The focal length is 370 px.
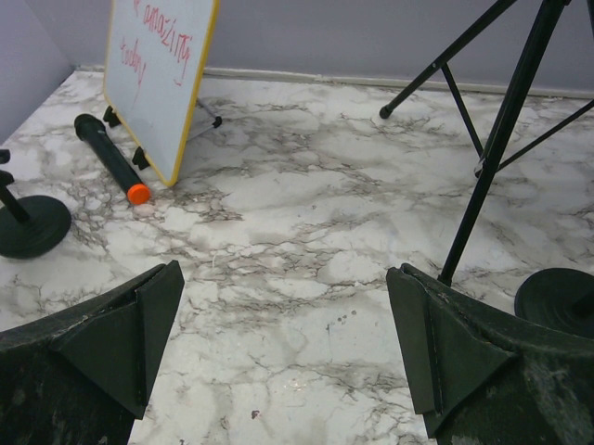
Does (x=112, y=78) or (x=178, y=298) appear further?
(x=112, y=78)

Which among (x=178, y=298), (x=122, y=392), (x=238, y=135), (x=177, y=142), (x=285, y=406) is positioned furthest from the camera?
(x=238, y=135)

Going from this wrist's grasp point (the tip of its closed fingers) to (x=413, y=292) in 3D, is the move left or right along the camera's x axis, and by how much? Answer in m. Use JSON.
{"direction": "right", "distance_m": 0.044}

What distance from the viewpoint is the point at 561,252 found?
0.44 metres

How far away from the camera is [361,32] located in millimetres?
630

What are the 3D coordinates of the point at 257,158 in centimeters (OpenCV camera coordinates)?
(-6.9, -11.0, 59.8)

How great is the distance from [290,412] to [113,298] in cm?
33.1

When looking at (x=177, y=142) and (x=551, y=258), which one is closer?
(x=551, y=258)

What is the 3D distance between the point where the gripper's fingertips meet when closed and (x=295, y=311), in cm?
30.4

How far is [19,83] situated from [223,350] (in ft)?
2.51

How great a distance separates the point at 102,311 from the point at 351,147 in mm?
531

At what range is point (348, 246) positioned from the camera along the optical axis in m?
0.48

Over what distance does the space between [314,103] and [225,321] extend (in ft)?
1.37

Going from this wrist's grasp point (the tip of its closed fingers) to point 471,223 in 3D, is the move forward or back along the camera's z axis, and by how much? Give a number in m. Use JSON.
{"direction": "forward", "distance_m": 0.231}

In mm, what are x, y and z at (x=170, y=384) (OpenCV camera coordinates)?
(-147, 181, 410)

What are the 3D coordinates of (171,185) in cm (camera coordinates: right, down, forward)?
(-19.3, -5.9, 54.4)

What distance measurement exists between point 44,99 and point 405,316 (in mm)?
987

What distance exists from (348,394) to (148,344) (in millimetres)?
317

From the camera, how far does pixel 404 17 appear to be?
58.9 centimetres

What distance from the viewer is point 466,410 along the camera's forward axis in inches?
3.25

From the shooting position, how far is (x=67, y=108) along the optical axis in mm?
751

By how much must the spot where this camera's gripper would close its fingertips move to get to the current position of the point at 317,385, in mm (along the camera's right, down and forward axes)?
(25, 154, 242)

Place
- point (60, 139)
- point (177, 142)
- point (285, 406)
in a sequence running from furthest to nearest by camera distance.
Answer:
point (60, 139) → point (177, 142) → point (285, 406)

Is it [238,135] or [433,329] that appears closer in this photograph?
[433,329]

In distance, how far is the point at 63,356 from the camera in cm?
7.6

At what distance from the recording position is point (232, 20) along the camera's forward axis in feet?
2.20

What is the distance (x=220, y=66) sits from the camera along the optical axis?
75.9 centimetres
